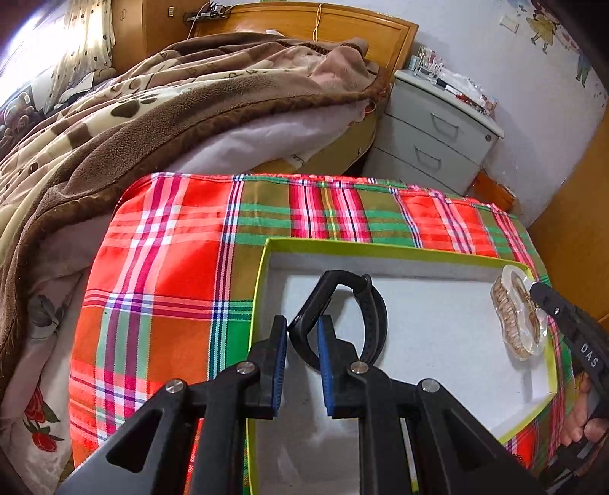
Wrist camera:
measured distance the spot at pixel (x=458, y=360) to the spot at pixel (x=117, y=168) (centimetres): 42.4
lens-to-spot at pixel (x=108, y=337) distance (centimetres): 11.1
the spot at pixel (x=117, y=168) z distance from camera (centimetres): 22.1
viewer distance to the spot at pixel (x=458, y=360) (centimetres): 13.8
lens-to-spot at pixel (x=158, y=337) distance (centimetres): 12.1
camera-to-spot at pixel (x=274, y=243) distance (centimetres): 14.1
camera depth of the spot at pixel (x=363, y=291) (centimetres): 14.2
